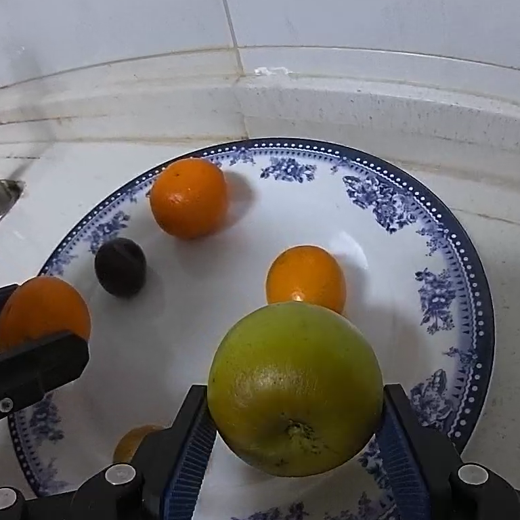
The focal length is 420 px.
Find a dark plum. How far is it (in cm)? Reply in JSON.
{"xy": [120, 267], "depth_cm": 18.2}
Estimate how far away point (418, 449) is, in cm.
8.8
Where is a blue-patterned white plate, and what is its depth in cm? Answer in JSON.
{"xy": [453, 249], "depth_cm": 16.7}
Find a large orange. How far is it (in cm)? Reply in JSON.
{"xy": [42, 311], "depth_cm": 13.5}
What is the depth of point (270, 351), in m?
0.098
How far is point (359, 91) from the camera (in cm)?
20.0
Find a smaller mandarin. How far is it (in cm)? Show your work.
Location: (304, 279)
Endpoints: (268, 271), (345, 282)
Span in pixels = sqrt((345 - 268)^2 + (282 - 271)^2) = 78 px
Real span: about 2.9 cm
Depth = focal length * real span / span in pixels = 420 * 2.9 / 78 = 15.6 cm
